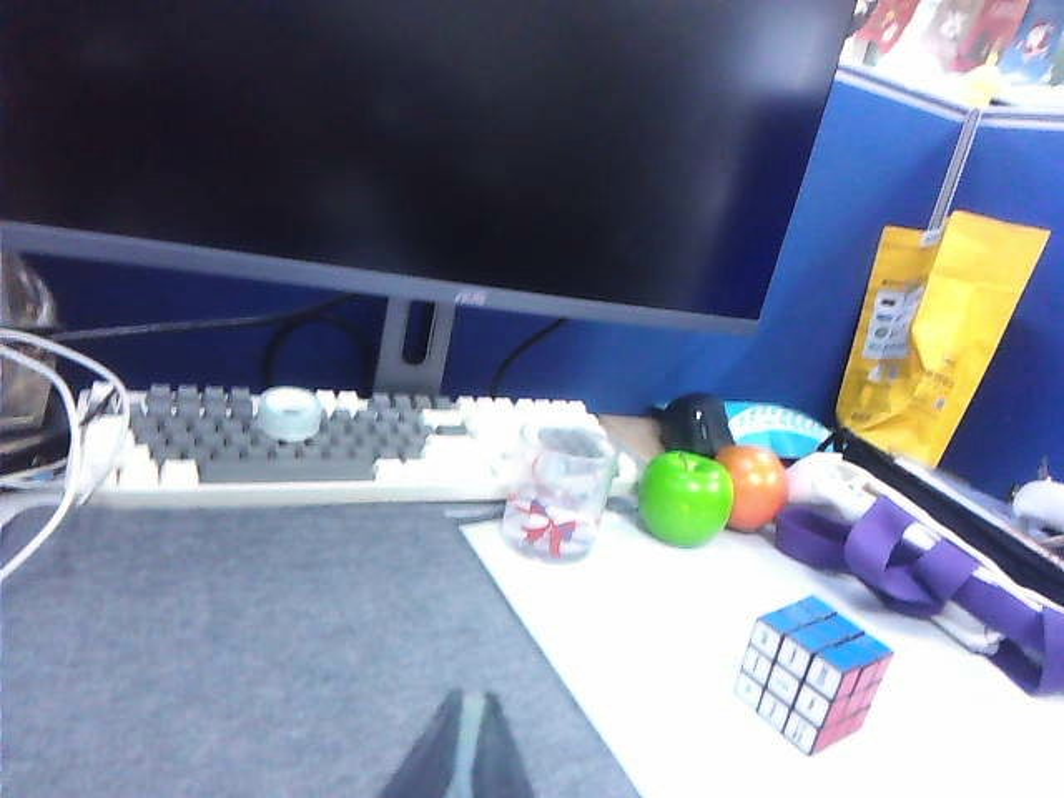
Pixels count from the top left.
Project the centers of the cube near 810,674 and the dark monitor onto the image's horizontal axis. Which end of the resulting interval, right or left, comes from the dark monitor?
left
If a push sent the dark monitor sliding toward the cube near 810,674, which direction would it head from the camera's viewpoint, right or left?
right
